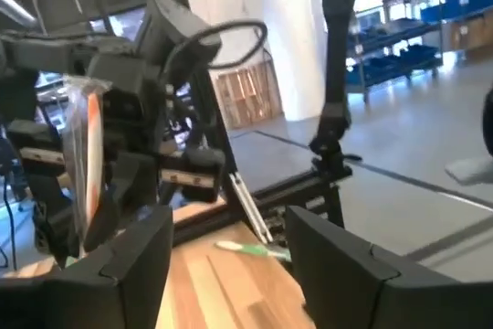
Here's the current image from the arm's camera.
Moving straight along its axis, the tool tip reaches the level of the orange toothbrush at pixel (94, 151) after 10 centimetres.
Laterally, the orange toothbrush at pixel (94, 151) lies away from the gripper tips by 9 centimetres left.
